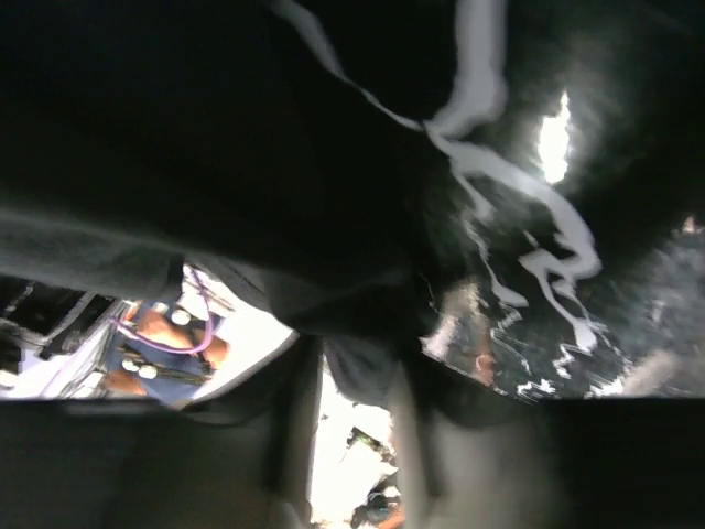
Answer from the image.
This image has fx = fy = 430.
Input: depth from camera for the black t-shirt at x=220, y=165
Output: Approx. 6.4 cm.
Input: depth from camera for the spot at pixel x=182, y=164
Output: Approx. 6.2 cm.
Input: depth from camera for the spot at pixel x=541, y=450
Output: Approx. 3.2 cm.
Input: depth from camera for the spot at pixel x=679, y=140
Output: Approx. 3.5 cm.
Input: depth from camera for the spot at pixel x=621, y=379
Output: Approx. 8.8 cm.
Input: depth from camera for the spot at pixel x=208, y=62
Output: Approx. 5.5 cm.
